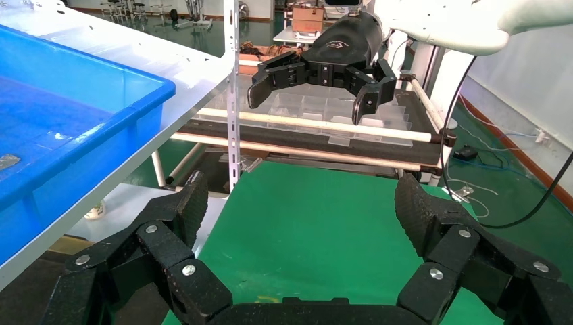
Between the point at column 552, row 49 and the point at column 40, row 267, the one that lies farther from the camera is the point at column 552, row 49.
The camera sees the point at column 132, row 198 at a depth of 34 in.
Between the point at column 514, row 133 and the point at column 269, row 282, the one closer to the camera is the point at column 269, row 282.
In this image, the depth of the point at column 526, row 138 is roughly 95 in.
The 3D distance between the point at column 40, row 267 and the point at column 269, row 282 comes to 19 in.
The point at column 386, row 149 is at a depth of 40 in.
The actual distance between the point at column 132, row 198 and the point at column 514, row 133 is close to 117 in.
